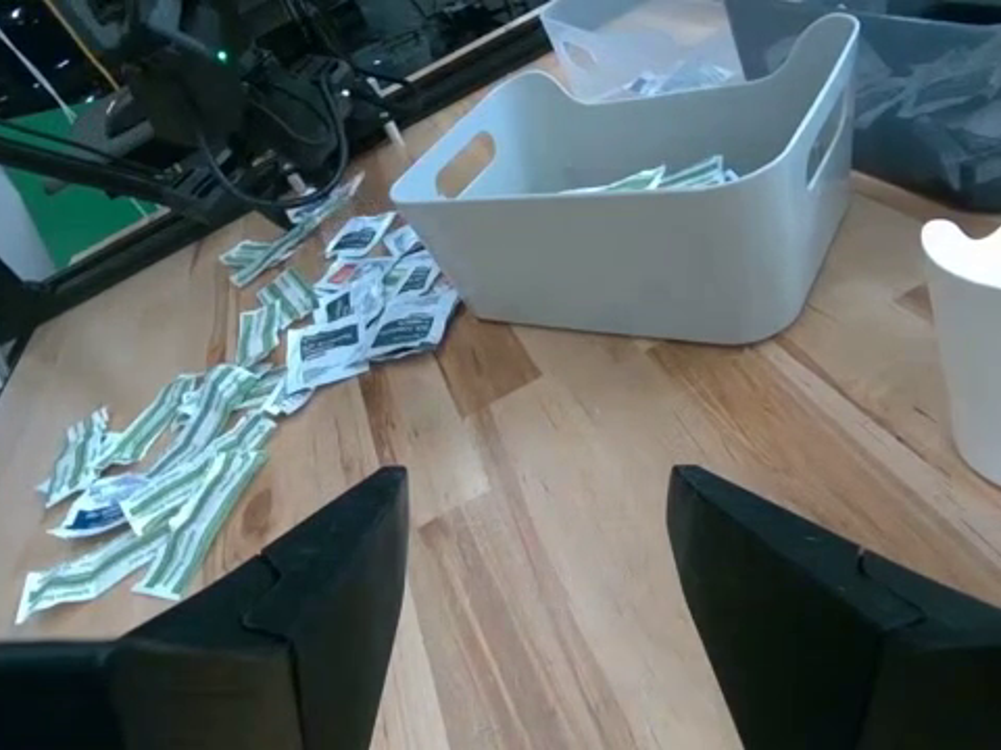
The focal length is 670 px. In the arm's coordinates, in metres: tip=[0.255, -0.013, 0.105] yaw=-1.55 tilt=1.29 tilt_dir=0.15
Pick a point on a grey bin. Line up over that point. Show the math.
Grey bin: at (993, 84)
Where the gripper would land: below the image
Gap right in the image ≈ 0.179 m
Gap up in the image ≈ 0.203 m
Image right, in the arm's axes = (cos(yaw), sin(yaw)) = (cos(-1.55), sin(-1.55)) = (0.021, -1.000)
Image up, in the arm's axes = (-sin(yaw), cos(yaw)) = (1.000, 0.021)
Move = gap right × image right + gap up × image up = 0.179 × (0.021, -1.000) + 0.203 × (1.000, 0.021) = (0.207, -0.175) m
Target = tip + move = (0.255, -0.013) + (0.207, -0.175) = (0.462, -0.188) m
Length of the move = √(0.207² + (-0.175)²) = 0.271 m
Lined up already (within 0.02 m)? 0.271 ≥ 0.02, so no
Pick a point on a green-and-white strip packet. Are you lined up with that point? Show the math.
Green-and-white strip packet: at (76, 471)
Where the gripper would land: below the image
Gap right in the image ≈ -0.338 m
Gap up in the image ≈ 0.222 m
Image right, in the arm's axes = (cos(yaw), sin(yaw)) = (cos(-1.55), sin(-1.55)) = (0.021, -1.000)
Image up, in the arm's axes = (-sin(yaw), cos(yaw)) = (1.000, 0.021)
Move = gap right × image right + gap up × image up = -0.338 × (0.021, -1.000) + 0.222 × (1.000, 0.021) = (0.215, 0.343) m
Target = tip + move = (0.255, -0.013) + (0.215, 0.343) = (0.470, 0.330) m
Length of the move = √(0.215² + 0.343²) = 0.405 m
Lined up (within 0.02 m)? 0.405 ≥ 0.02, so no
